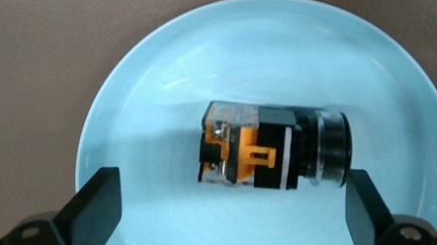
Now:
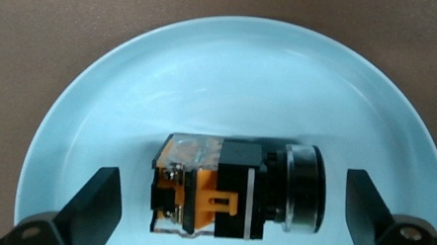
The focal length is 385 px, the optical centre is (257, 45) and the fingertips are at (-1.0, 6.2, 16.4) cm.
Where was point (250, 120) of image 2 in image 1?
[283, 90]
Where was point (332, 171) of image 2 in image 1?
[356, 136]
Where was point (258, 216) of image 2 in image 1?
[293, 169]
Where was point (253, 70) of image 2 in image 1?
[286, 46]
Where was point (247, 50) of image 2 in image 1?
[281, 28]
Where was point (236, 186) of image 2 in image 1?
[274, 142]
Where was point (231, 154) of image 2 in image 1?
[269, 116]
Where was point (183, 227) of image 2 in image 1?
[227, 178]
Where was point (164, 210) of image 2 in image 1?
[210, 163]
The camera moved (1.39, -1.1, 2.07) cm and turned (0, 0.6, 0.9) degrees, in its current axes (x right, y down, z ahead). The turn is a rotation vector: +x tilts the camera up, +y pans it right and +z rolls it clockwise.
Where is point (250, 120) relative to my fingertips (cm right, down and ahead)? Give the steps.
Same point in image 1: (283, 90)
Lens distortion: small
Without the rotation = (283, 90) rotated by (0, -0.6, -0.9) degrees = (280, 90)
Parallax in x = 280 − 250 = 30 px
Pixels from centre = 280 − 257 = 23 px
Depth = (focal length × move right − pixels from centre × move ahead) / parallax = (385 × 1.39 − 23 × 2.07) / 30 = (535.15 − 47.61) / 30 = 487.54 / 30 = 16.3 cm
Right of the camera = (x − centre x) × depth / focal length = (250 − 257) × 16.3 / 385 = -0.3 cm
Down from the camera = (y − centre y) × depth / focal length = (120 − 45) × 16.3 / 385 = 3.2 cm
From the fingertips = (right, down, depth) − fingertips = (-0.3, 3.2, 16.3) − (-1.0, 6.2, 16.4) = (0.7, -3.0, -0.1) cm
Between the fingers? no
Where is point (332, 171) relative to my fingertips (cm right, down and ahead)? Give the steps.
Same point in image 1: (356, 136)
Lens distortion: small
Without the rotation = (356, 136) rotated by (0, -0.6, -0.9) degrees = (353, 134)
Parallax in y = 134 − 171 = -37 px
Pixels from centre = 134 − 45 = 89 px
Depth = (focal length × move down − pixels from centre × move ahead) / parallax = (385 × (-1.1) − 89 × 2.07) / (-37) = (-423.5 − 184.23) / (-37) = -607.73 / (-37) = 16.4 cm
Right of the camera = (x − centre x) × depth / focal length = (332 − 257) × 16.4 / 385 = 3.2 cm
Down from the camera = (y − centre y) × depth / focal length = (171 − 45) × 16.4 / 385 = 5.4 cm
From the fingertips = (right, down, depth) − fingertips = (3.2, 5.4, 16.4) − (-1.0, 6.2, 16.4) = (4.2, -0.8, 0.0) cm
Between the fingers? maybe
